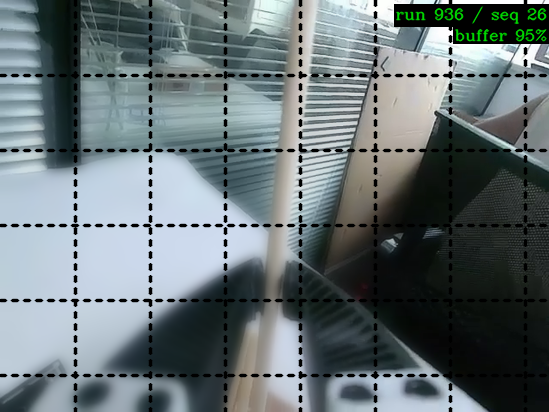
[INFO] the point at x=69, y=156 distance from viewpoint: 626 mm.
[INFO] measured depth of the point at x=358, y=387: 77 mm.
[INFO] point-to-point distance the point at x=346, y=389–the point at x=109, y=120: 693 mm.
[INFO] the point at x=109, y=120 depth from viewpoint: 679 mm.
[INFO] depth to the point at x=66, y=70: 560 mm.
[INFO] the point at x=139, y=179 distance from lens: 647 mm.
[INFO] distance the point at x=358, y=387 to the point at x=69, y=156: 654 mm.
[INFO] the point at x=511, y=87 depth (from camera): 2017 mm.
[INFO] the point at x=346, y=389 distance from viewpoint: 76 mm.
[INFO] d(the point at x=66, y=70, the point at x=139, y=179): 190 mm.
